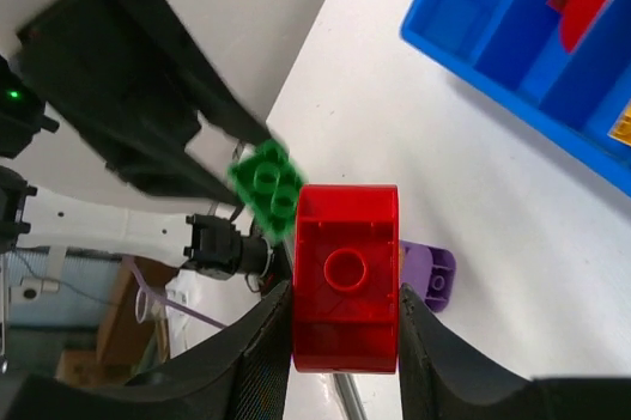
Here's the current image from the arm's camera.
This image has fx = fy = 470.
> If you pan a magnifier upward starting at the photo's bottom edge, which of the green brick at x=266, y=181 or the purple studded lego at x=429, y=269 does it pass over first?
The purple studded lego
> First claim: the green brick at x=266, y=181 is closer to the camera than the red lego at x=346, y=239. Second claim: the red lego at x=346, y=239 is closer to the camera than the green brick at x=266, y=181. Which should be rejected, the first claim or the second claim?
The first claim
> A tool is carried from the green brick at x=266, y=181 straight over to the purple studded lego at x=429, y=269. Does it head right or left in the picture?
Right
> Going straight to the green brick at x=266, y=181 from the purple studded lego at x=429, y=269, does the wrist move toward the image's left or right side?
Left
